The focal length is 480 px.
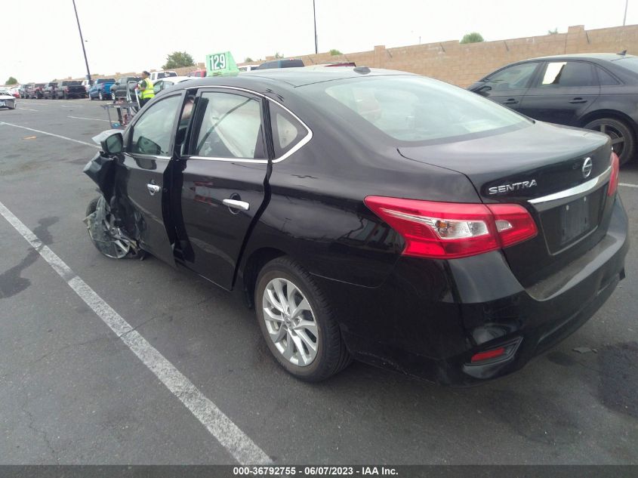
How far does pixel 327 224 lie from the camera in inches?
89.3

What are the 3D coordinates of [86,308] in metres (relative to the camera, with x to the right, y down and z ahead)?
(-1.89, 0.56, 3.88)

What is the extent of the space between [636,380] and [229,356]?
2.37 metres

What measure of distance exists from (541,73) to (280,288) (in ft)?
20.8

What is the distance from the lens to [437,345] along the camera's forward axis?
2.05m

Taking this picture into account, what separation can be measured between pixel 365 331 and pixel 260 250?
2.72 feet

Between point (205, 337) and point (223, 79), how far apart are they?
70.0 inches

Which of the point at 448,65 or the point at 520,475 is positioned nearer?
the point at 520,475

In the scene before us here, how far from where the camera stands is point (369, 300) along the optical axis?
2.18 metres

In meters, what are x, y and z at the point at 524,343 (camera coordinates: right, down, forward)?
(0.90, 0.45, 2.08)

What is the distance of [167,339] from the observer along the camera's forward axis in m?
3.37

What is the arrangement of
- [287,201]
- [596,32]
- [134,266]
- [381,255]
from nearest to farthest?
[381,255] → [287,201] → [134,266] → [596,32]

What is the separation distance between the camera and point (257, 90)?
2881 mm

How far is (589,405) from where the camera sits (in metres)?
2.47

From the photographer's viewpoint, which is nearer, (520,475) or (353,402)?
(520,475)

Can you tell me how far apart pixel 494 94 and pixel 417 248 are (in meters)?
6.57

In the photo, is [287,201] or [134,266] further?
[134,266]

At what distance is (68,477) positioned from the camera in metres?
2.23

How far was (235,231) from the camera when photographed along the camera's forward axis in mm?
2836

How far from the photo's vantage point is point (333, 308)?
2.37 m

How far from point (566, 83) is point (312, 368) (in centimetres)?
628

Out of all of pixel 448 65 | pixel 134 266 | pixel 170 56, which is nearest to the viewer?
pixel 134 266

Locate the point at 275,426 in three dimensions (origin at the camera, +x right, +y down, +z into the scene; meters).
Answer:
(-0.22, 0.97, 2.48)
